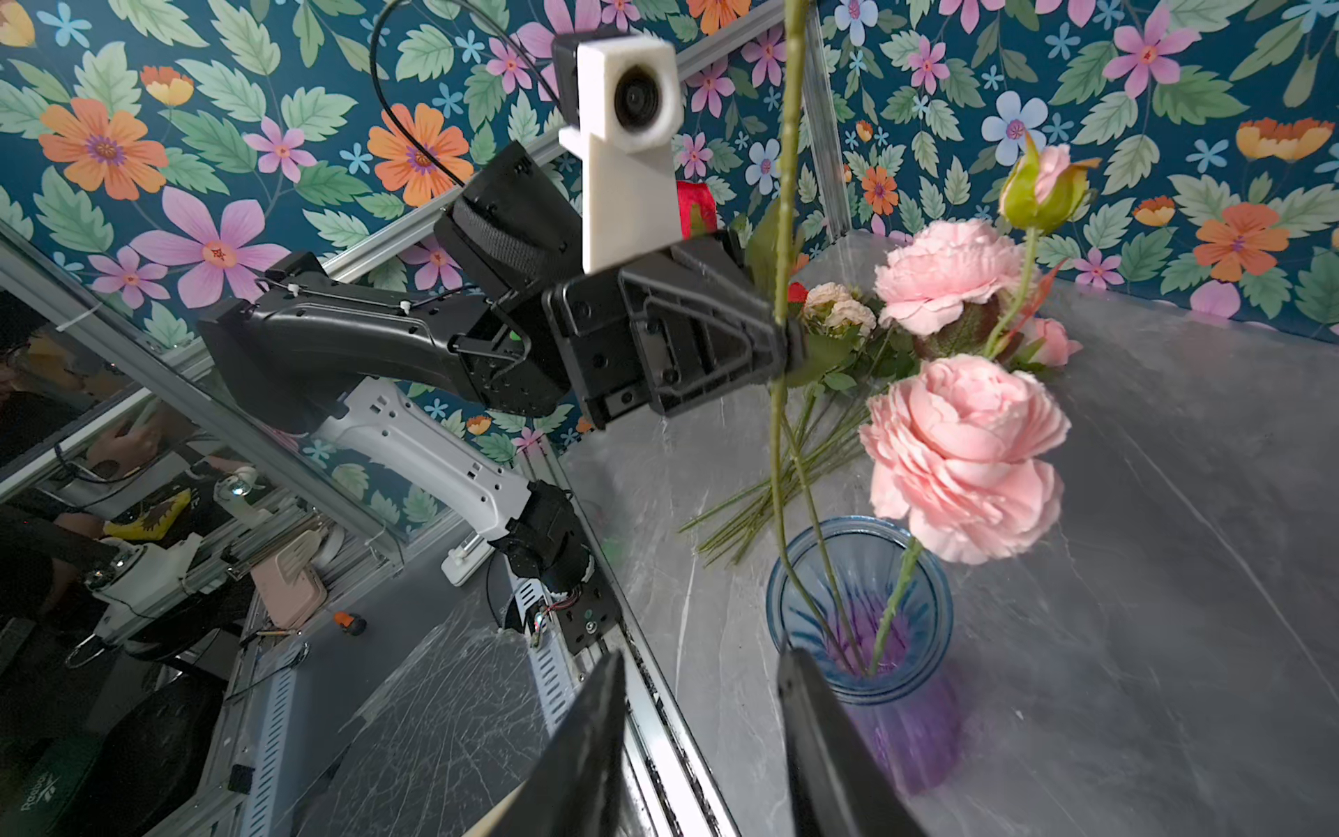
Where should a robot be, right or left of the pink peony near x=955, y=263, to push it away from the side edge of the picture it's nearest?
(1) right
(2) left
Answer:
(1)
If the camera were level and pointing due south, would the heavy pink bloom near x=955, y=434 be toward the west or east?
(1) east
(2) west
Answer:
(2)
